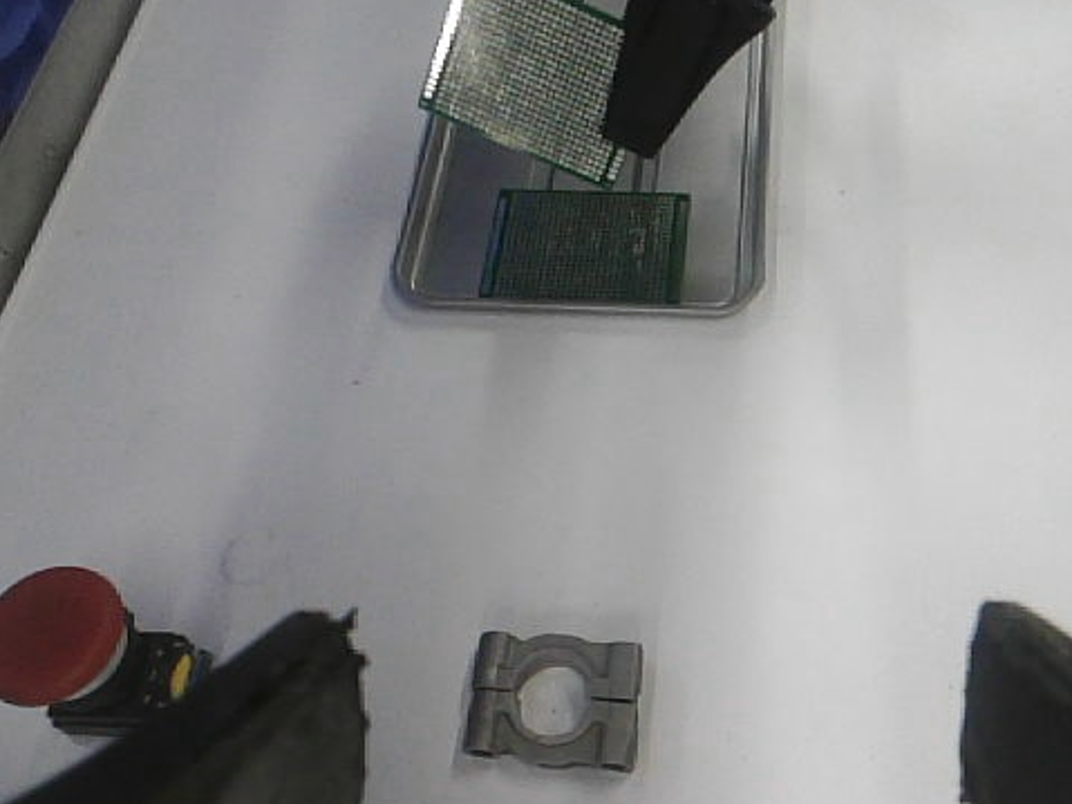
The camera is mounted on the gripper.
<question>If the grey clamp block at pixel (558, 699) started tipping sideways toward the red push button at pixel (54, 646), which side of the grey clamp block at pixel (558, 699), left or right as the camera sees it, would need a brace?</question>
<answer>left</answer>
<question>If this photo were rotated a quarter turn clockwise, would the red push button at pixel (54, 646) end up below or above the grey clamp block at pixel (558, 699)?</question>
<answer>above</answer>
